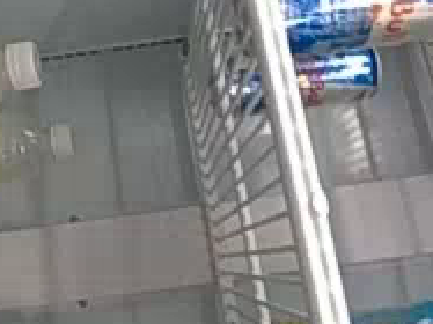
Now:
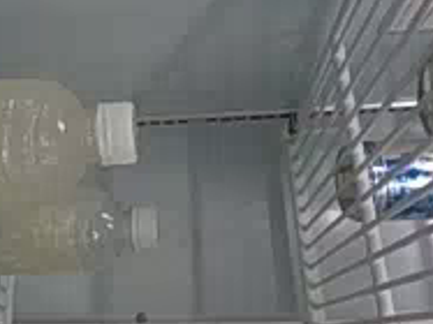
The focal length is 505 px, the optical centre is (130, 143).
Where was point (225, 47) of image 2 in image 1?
out of view
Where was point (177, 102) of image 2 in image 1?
[85, 36]
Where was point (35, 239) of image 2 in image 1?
out of view
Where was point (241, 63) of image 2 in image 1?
out of view
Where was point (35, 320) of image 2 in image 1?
out of view
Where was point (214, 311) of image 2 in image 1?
[132, 206]
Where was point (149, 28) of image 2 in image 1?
out of view
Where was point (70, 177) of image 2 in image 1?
out of view
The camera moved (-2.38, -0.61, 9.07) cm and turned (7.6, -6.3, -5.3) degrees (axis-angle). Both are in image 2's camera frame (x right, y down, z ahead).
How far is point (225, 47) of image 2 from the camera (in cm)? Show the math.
In image 1: out of view, so can't triangulate
Depth ~ 38.3 cm
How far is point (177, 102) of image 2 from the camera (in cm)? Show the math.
In image 1: (85, 36)
Lens distortion: small
With the camera's turn undone = (85, 36) rotated by (-7.6, 6.3, 5.3) degrees = (148, 104)
Shift in x = 148 - 177 = -29 px
Pixels from centre = 148 - 130 = 18 px
Depth = (focal length * move right - pixels from centre * move ahead) / shift = (505 * (-2.38) - 18 * 9.07) / (-29) = (-1201.9 - 163.26) / (-29) = -1365.16 / (-29) = 47.1 cm
